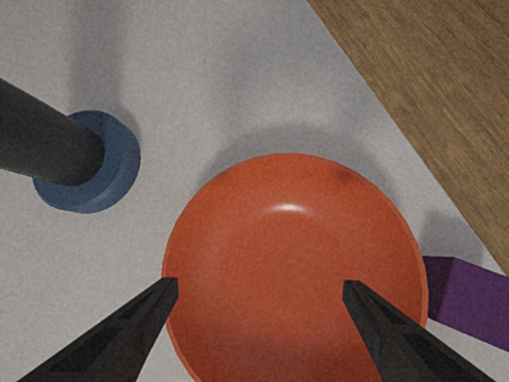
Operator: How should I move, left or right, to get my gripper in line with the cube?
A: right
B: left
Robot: A
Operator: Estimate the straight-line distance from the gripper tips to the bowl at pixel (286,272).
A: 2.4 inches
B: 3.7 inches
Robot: B
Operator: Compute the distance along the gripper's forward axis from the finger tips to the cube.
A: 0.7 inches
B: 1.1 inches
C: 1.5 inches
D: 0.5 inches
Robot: C
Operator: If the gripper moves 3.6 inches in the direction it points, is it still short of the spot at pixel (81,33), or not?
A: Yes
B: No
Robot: A
